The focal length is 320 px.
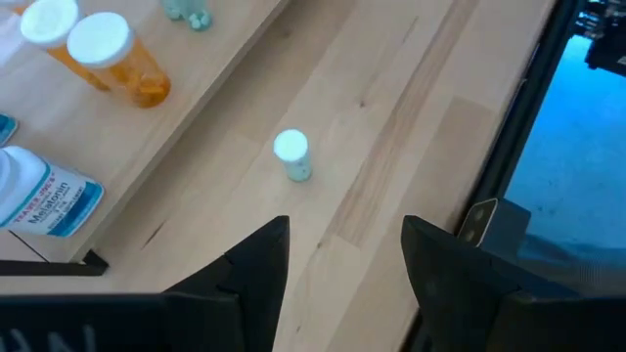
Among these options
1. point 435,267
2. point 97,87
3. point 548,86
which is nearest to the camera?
point 435,267

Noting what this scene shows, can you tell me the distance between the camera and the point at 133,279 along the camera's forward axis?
10.99 inches

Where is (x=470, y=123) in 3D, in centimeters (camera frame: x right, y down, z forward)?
(15.1, -5.4, 30.7)

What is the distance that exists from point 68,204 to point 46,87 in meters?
0.145

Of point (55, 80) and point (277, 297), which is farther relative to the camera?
point (55, 80)

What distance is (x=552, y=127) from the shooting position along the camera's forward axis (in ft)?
3.806

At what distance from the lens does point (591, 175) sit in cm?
109.7

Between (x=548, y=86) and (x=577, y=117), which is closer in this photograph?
(x=548, y=86)

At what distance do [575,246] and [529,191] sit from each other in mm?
510

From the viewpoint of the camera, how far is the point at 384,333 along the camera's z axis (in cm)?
25.6

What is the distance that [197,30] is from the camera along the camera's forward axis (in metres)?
0.303

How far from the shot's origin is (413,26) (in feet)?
1.133

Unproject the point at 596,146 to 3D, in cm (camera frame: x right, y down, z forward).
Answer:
(101.0, -11.7, 112.8)

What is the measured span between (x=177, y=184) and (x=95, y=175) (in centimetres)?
6.7

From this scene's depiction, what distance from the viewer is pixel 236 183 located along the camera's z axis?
301 millimetres

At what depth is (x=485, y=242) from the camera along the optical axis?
0.718 ft

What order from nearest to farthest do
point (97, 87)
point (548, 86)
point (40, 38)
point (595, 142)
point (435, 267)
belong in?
point (435, 267) → point (40, 38) → point (97, 87) → point (548, 86) → point (595, 142)

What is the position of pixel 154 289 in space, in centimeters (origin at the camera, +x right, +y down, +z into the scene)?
(-14.2, 9.8, 27.6)

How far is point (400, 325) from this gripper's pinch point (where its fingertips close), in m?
0.188

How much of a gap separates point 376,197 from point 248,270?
0.761ft

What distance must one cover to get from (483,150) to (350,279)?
0.174 meters

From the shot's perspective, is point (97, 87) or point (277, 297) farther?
point (97, 87)

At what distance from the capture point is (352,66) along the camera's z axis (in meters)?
0.334

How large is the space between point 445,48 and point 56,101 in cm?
38.7

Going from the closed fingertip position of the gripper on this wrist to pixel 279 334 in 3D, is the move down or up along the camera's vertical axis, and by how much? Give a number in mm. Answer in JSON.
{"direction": "down", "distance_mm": 109}

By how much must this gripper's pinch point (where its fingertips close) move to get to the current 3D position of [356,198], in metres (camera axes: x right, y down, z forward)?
(0.027, -0.001, 0.181)

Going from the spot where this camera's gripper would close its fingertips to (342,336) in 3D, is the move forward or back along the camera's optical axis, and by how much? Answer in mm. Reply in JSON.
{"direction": "forward", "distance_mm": 147}
